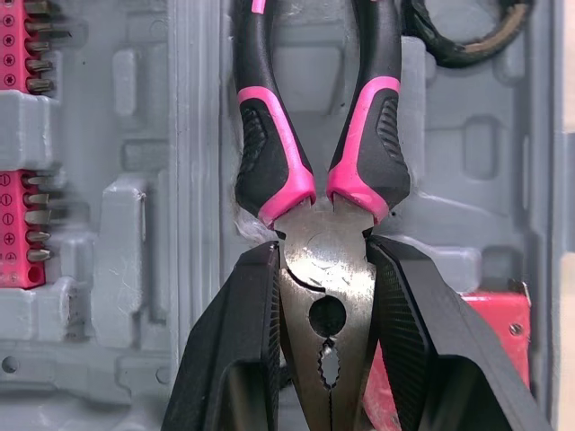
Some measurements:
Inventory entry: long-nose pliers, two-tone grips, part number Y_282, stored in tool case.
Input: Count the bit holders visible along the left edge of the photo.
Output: Two
Input: How far from the camera would you say point 152,254 is, in cm? Format: JSON
Output: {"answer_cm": 13.9}
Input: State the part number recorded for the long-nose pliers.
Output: Y_282
Input: For point 393,116 and point 198,101, whose distance to the camera is larger? Format: JSON
Output: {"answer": "point 198,101"}
Input: What's the depth of the spot near 509,314 in this frame, in cm? Format: JSON
Output: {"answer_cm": 12.2}
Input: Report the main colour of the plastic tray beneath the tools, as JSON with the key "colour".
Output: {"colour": "grey"}
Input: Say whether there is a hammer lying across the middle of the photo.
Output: No, there isn't.
